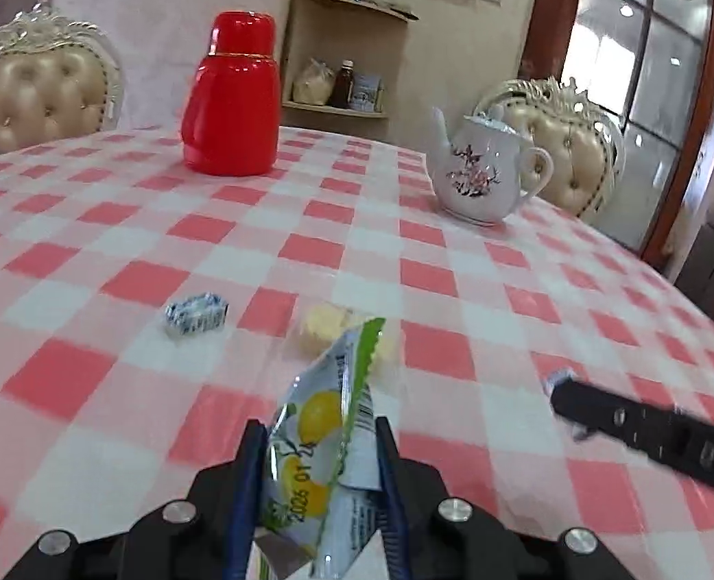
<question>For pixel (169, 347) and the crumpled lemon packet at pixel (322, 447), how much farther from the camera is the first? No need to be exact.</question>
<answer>6 inches farther.</answer>
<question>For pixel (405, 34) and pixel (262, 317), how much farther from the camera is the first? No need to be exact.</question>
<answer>39 inches farther.</answer>
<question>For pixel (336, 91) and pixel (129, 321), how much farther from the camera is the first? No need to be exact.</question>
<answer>39 inches farther.</answer>
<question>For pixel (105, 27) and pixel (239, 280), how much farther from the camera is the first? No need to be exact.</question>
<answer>30 inches farther.</answer>
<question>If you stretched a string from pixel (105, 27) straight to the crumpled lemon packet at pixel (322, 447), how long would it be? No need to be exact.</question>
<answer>Around 64 inches.</answer>
